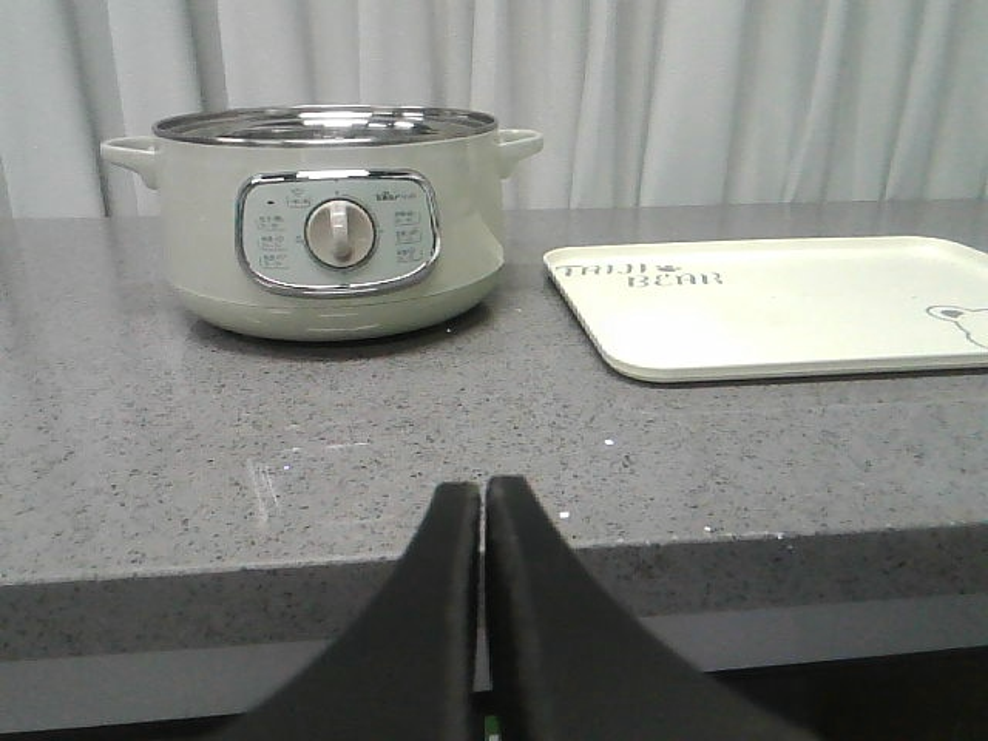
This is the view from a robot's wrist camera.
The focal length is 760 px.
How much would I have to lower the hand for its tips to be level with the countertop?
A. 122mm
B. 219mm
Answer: A
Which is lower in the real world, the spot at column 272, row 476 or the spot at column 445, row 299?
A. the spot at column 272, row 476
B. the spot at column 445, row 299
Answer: A
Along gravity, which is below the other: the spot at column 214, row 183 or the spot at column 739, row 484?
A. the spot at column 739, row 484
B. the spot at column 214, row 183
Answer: A
